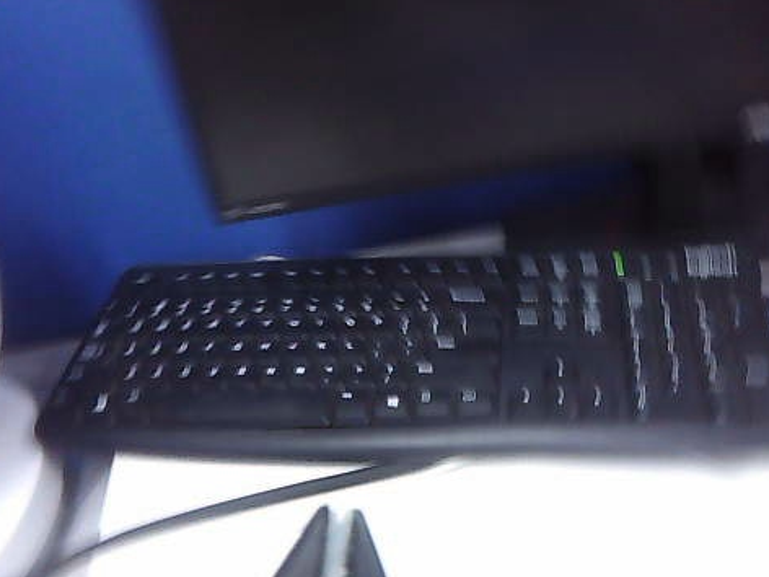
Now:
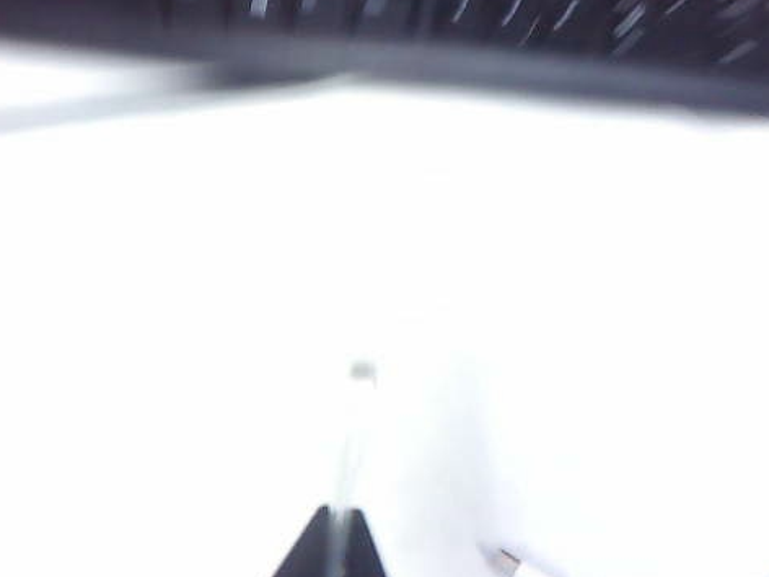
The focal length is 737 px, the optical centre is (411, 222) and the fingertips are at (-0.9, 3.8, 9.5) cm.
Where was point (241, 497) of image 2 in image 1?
out of view
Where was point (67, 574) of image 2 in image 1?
out of view
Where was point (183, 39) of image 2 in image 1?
[343, 444]
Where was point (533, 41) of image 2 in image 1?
[578, 419]
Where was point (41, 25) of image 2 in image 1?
[253, 444]
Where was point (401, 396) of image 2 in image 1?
out of view
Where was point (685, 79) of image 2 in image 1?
[692, 433]
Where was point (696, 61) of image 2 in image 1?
[700, 421]
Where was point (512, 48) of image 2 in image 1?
[564, 424]
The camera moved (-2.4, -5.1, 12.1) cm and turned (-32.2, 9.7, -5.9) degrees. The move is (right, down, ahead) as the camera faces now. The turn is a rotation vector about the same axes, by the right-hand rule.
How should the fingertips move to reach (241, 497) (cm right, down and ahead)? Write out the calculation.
In image 1: out of view, so can't triangulate
Depth: about 23.8 cm
Right of the camera = (x - centre x) * depth / focal length = (241 - 411) * 23.8 / 737 = -5.5 cm
Down from the camera = (y - centre y) * depth / focal length = (497 - 222) * 23.8 / 737 = 8.9 cm
Offset = (right, down, depth) - fingertips = (-5.5, 8.9, 23.8) - (-0.9, 3.8, 9.5) = (-4.6, 5.1, 14.3) cm
If I closed now, would that point be between the fingertips? no
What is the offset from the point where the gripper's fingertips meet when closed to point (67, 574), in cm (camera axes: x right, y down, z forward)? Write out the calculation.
In image 1: out of view, so can't triangulate
Depth: about 22.8 cm
Right of the camera = (x - centre x) * depth / focal length = (67 - 411) * 22.8 / 737 = -10.6 cm
Down from the camera = (y - centre y) * depth / focal length = (574 - 222) * 22.8 / 737 = 10.9 cm
Offset = (right, down, depth) - fingertips = (-10.6, 10.9, 22.8) - (-0.9, 3.8, 9.5) = (-9.7, 7.1, 13.3) cm
If I closed now, would that point be between the fingertips? no
